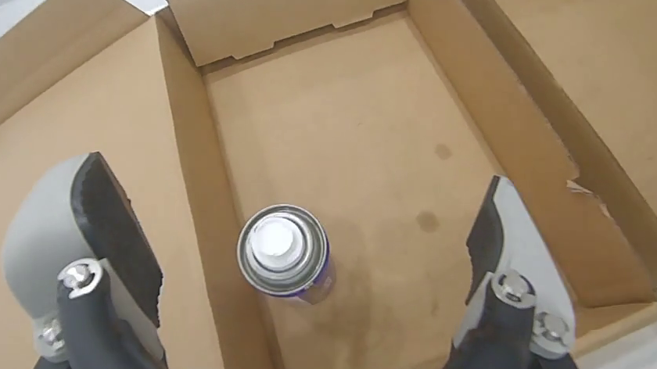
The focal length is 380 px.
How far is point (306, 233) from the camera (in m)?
0.171
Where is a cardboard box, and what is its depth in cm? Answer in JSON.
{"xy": [290, 44], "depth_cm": 34.6}
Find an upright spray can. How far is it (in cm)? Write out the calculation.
Position in the image: (284, 258)
Endpoints: (283, 205), (283, 298)
Size in the image = 298 - 205 = 93 px
Actual size ≈ 4.2 cm
Distance from the camera = focal length * actual size / size in the image = 380 * 4.2 / 93 = 17.2 cm
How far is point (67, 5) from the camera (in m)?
0.283
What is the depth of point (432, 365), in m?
0.227
